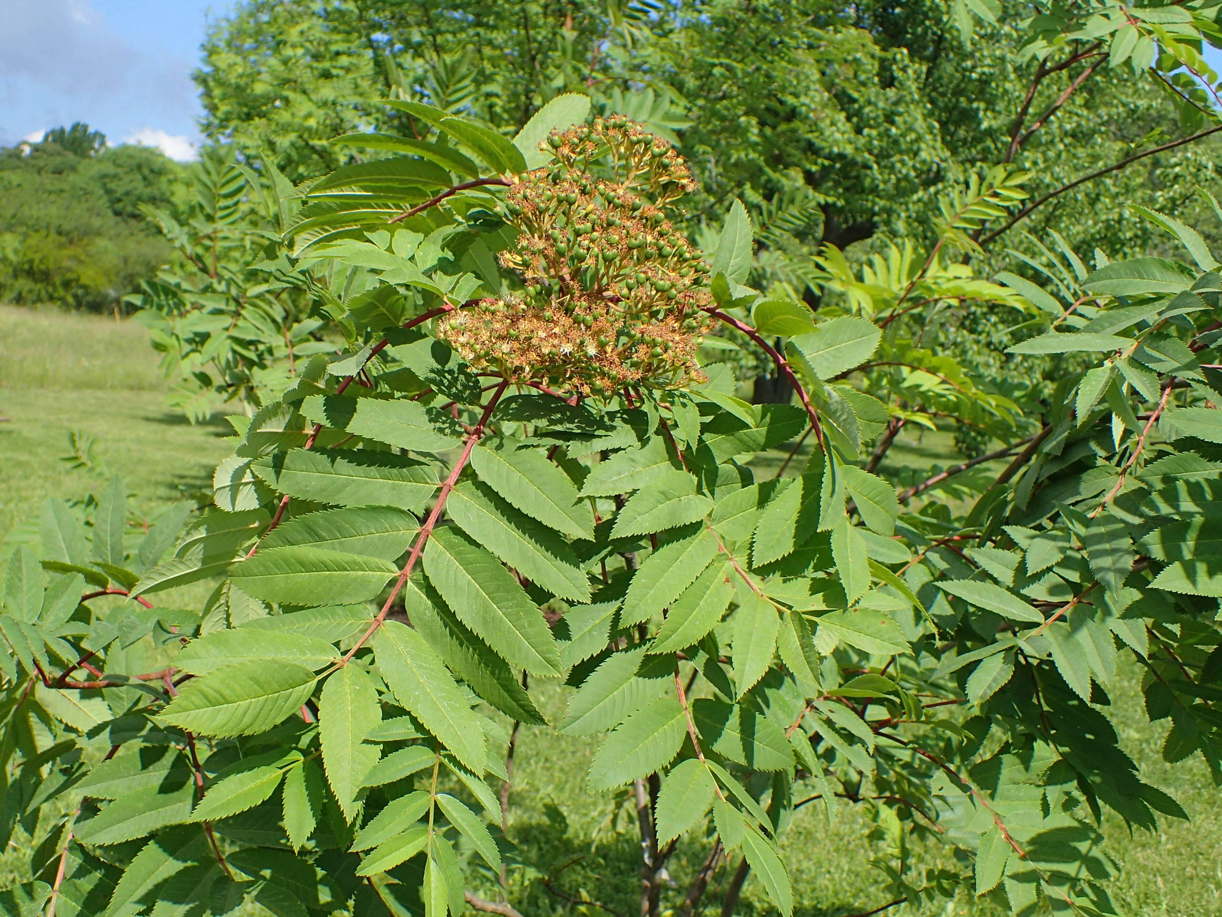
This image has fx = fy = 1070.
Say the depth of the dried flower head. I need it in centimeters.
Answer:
36.3 centimetres.
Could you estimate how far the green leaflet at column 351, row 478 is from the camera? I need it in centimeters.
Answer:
35.8 centimetres.
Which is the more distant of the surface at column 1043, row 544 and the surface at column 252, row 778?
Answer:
The surface at column 1043, row 544.
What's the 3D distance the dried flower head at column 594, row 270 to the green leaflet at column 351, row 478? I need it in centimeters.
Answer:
10.7 centimetres.
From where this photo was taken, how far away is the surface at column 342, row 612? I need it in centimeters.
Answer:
34.4 centimetres.
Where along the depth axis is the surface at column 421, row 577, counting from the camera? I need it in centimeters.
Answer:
35.2 centimetres.
